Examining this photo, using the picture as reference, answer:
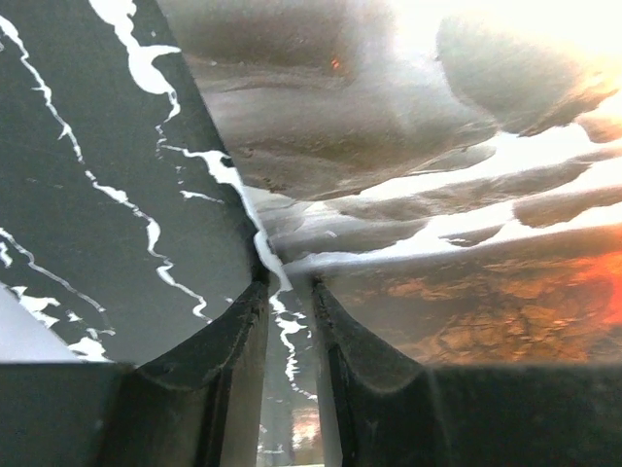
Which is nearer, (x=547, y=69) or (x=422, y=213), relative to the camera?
(x=547, y=69)

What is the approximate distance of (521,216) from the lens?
12.2 centimetres

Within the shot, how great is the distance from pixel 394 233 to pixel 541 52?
5.9cm

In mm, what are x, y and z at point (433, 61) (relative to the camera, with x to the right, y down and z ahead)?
(26, -36, 88)

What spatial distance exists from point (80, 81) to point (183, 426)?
78 mm

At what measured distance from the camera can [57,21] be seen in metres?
0.081

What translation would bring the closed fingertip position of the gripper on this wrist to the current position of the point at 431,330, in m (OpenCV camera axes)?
(0.055, 0.019, 0.017)

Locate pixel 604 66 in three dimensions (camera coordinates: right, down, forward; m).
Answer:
(0.062, -0.035, 0.090)

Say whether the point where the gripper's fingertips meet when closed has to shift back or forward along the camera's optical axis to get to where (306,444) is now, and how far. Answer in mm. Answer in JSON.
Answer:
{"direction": "forward", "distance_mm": 109}

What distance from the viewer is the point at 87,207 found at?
11.6 centimetres

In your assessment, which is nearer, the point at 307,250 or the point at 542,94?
the point at 542,94

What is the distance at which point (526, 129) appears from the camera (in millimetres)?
101

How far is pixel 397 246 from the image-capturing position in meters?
0.130

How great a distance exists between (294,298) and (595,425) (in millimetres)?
122

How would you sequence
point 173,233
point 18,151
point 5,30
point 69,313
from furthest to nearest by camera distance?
1. point 69,313
2. point 173,233
3. point 18,151
4. point 5,30

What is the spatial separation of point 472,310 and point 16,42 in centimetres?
15.6

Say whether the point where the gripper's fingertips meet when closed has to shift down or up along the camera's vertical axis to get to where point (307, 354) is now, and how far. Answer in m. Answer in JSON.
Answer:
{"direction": "down", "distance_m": 0.032}

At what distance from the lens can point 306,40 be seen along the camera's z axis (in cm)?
8.5

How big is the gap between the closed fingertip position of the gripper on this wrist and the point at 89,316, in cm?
7.6

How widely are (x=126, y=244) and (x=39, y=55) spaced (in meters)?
0.059

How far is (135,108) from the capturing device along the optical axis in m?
0.095

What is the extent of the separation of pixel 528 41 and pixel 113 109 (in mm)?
90

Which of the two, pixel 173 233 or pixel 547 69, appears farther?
pixel 173 233

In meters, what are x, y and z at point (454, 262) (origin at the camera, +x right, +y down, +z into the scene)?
(0.046, 0.009, 0.137)

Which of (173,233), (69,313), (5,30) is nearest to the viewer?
(5,30)

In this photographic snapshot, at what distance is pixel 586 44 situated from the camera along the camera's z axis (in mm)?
86

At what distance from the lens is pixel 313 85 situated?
9.2 cm
